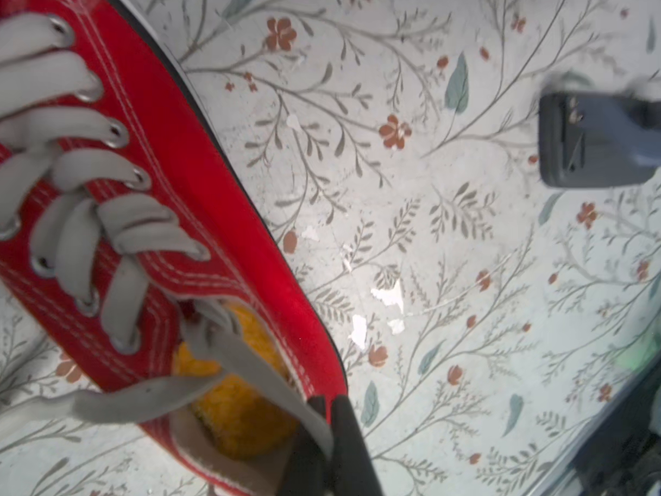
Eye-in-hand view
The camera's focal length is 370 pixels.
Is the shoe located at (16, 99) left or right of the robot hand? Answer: Left, as far as I can tell.
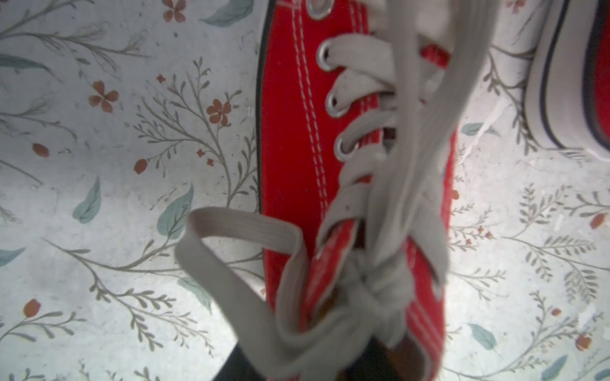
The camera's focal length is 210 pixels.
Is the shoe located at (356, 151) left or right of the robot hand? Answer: Right, as far as I can tell.
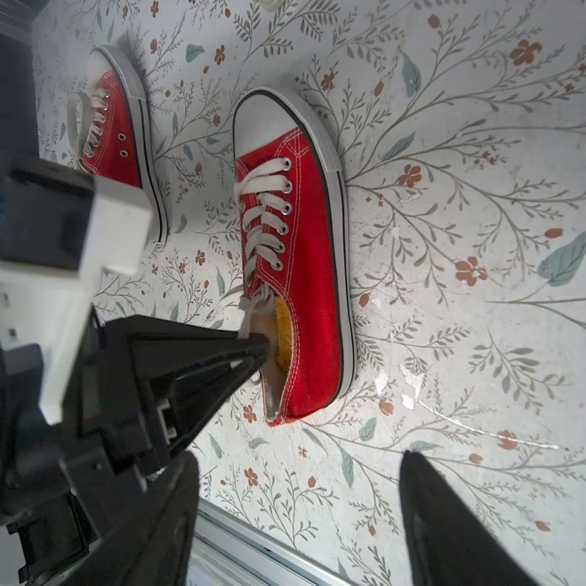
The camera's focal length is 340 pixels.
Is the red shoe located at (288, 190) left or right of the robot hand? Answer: Left, as far as I can tell.
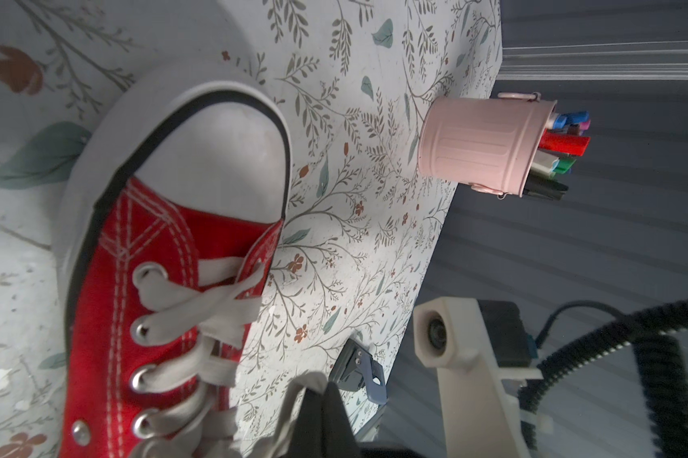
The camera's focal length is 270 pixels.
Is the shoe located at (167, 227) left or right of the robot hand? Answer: Left, as far as I can tell.
